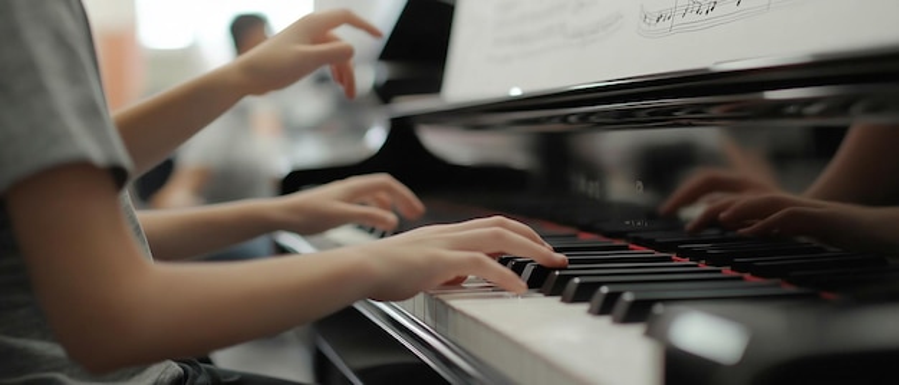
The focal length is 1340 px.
estimated depth of the black piano key at (649,299):
23.1 in.
pixel (850,318) vs pixel (20,13) farther:
Pixel (20,13).
pixel (89,183) depth (from camera):
21.7 in.
pixel (789,140) → the black piano key at (649,299) length:
6.2 in.
pixel (89,183) to pixel (20,13) dist:
3.0 in.
